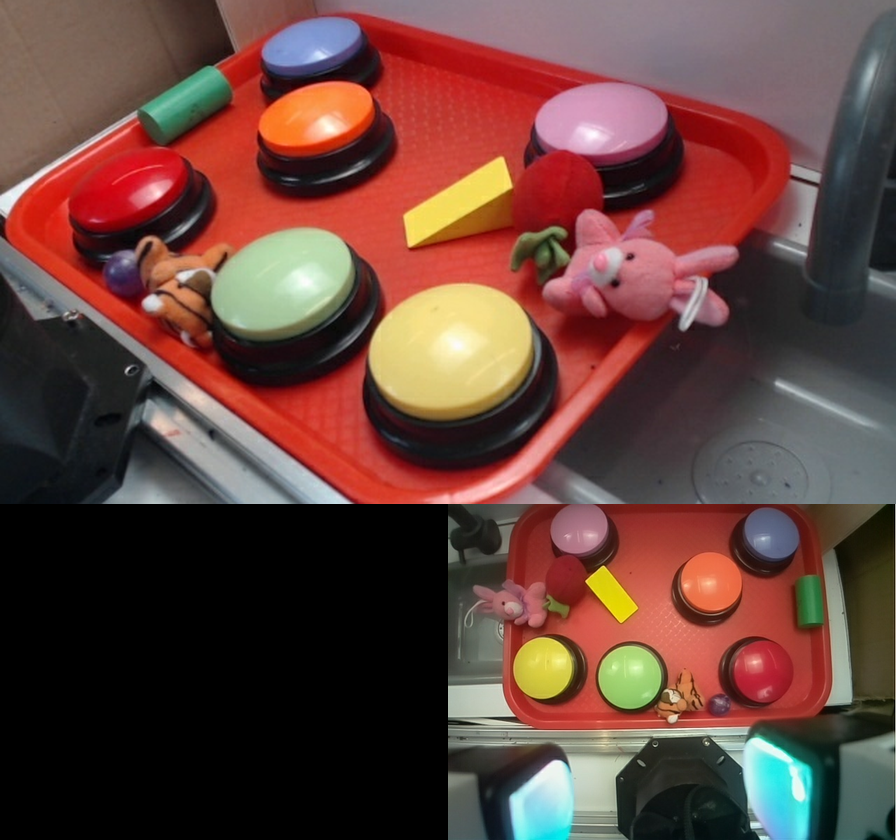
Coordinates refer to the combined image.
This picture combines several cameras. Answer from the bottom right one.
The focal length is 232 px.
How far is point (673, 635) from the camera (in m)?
0.294
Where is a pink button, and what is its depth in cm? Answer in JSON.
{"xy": [581, 531], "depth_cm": 26.1}
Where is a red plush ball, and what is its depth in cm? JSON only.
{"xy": [565, 578], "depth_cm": 25.5}
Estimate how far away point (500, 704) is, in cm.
28.6
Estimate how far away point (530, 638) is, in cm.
28.9
